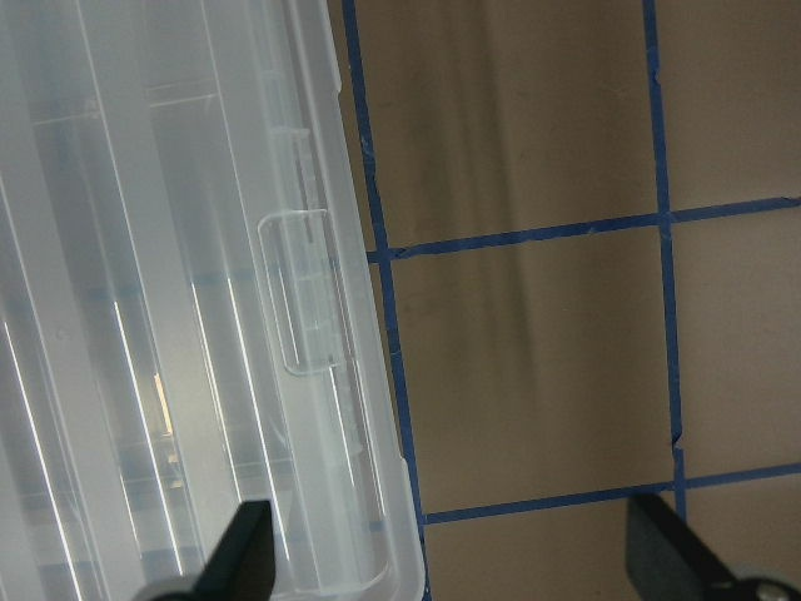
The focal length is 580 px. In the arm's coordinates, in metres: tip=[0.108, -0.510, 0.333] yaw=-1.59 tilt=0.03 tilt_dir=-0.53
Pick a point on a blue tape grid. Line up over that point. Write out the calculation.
Blue tape grid: pixel (663, 219)
Where the gripper would land: (411, 336)
Offset right in the image ≈ 0.214 m
Offset up in the image ≈ 0.094 m
Image right, in the arm's axes = (cos(yaw), sin(yaw)) = (cos(-1.59), sin(-1.59)) = (-0.019, -1.000)
Image up, in the arm's axes = (-sin(yaw), cos(yaw)) = (1.000, -0.019)
Move = offset right * image right + offset up * image up = 0.214 * (-0.019, -1.000) + 0.094 * (1.000, -0.019) = (0.090, -0.216) m
Target = tip + move = (0.108, -0.510) + (0.090, -0.216) = (0.198, -0.726) m
Distance to move = sqrt(0.090^2 + (-0.216)^2) = 0.234 m
Already lined up (within 0.02 m)? 0.234 >= 0.02, so no
